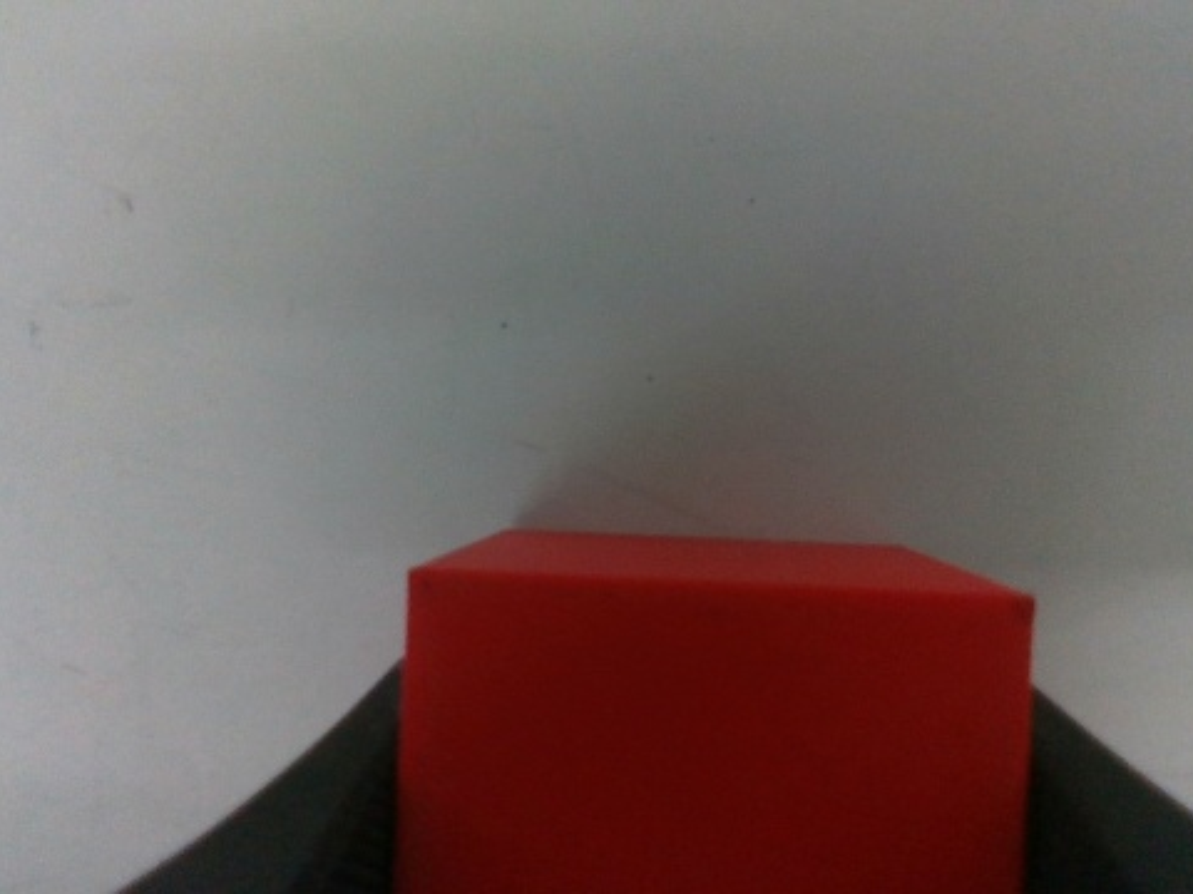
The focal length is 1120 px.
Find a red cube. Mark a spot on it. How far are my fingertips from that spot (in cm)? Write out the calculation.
Where the fingertips would meet: pixel (694, 744), depth ≈ 11.9 cm
Red cube: pixel (717, 716), depth ≈ 9.5 cm
Forward = object depth - fingertip depth = 9.5 - 11.9 = -2.4 cm
Right of the fingertips ≈ 0.1 cm
Down from the fingertips ≈ -0.9 cm
Distance = √(forward² + right² + down²) = √((-2.4)² + 0.1² + (-0.9)²) = 2.6 cm
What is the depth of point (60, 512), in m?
0.148
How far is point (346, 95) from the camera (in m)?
0.145
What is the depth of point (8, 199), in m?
0.148
